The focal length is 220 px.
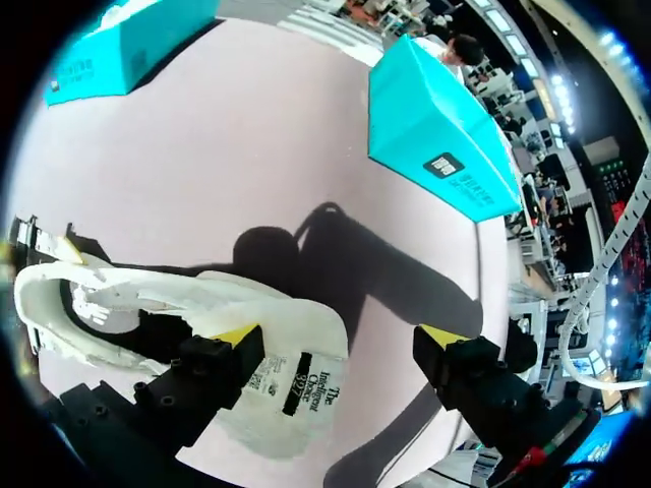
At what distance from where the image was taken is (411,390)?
28.5 cm

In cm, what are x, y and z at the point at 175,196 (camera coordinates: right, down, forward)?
(-17.3, -5.6, 17.2)

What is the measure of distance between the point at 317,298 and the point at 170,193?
0.204m

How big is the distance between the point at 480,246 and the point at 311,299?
1.532 ft

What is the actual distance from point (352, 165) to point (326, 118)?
8.9cm

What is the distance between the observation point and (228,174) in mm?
204

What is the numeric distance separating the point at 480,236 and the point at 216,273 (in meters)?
0.578

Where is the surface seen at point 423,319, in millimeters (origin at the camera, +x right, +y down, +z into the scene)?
(137, 114, 318)

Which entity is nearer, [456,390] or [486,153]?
[456,390]

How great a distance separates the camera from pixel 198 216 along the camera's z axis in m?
0.184

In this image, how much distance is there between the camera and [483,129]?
45.6 centimetres

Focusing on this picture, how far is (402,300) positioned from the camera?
0.300 meters

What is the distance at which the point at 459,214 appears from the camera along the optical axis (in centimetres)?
43.3

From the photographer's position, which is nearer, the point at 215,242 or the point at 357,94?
the point at 215,242

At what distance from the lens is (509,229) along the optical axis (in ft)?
5.233

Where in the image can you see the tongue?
(296, 384)

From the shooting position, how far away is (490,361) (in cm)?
6.0

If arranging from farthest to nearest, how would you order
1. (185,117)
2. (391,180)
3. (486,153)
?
(486,153) → (391,180) → (185,117)
